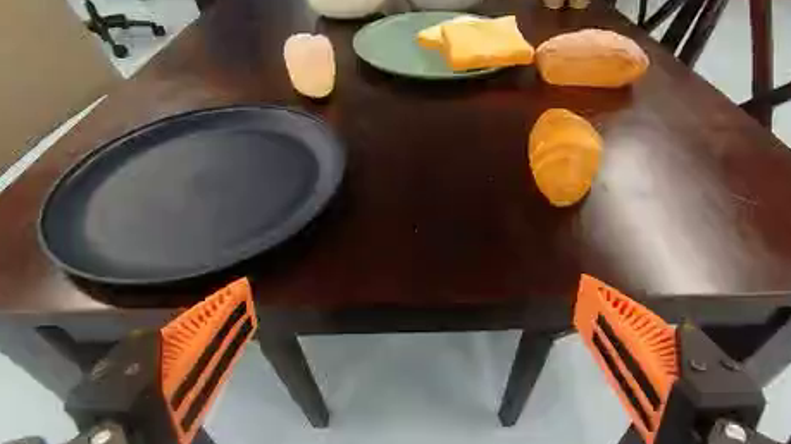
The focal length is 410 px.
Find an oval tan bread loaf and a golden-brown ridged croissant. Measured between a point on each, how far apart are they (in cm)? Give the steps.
Oval tan bread loaf: pixel (591, 59), depth ≈ 50.4 cm
Golden-brown ridged croissant: pixel (566, 159), depth ≈ 35.2 cm
Difference in the image plane ≈ 16.5 cm
Depth difference = 50.4 - 35.2 = 15.2 cm
Straight-line distance = √(difference in the image plane² + depth difference²) = √(16.5² + 15.2²) = 22.4 cm
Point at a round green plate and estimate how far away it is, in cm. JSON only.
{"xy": [395, 55], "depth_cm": 59.6}
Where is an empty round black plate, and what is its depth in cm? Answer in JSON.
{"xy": [193, 197], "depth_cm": 36.4}
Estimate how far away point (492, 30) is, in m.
0.575
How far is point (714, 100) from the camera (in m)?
0.502
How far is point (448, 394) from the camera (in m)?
0.886
